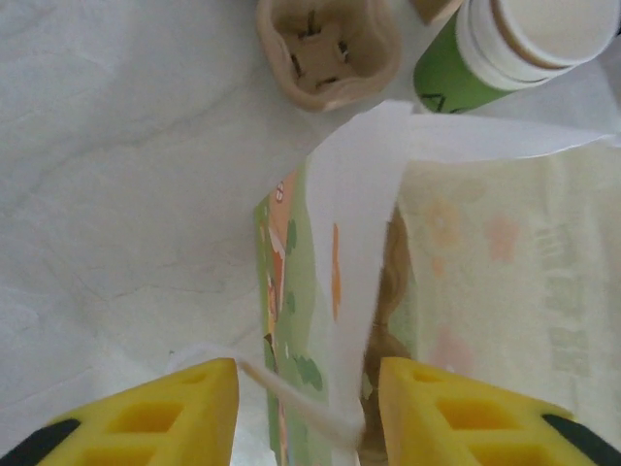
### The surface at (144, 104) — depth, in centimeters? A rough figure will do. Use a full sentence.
In this image, the depth of the surface at (144, 104) is roughly 31 centimeters.

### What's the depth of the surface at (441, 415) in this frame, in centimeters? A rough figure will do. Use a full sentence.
Measured from the camera, the surface at (441, 415) is 7 centimeters away.

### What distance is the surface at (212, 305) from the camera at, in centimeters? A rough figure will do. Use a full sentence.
The depth of the surface at (212, 305) is 32 centimeters.

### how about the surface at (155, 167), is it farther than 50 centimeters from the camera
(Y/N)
N

